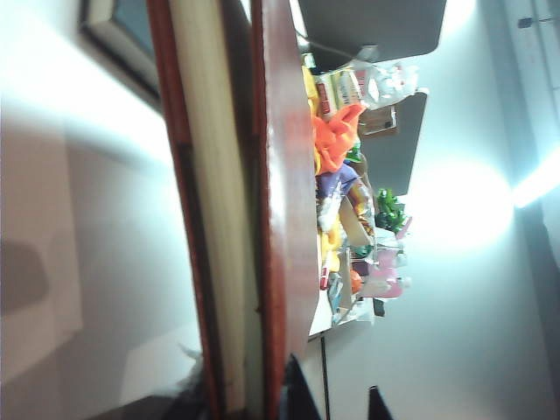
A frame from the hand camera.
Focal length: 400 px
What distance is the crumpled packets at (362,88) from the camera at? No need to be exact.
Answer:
990 millimetres
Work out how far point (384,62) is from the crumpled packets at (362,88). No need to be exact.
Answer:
125 millimetres
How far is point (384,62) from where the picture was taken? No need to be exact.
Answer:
1049 millimetres
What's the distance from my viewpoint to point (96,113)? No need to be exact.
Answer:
213 millimetres
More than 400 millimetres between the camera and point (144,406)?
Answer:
no
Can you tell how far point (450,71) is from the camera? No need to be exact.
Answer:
4729 millimetres
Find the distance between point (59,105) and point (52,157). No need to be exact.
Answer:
26 millimetres
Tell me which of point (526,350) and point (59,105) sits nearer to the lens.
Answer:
point (59,105)
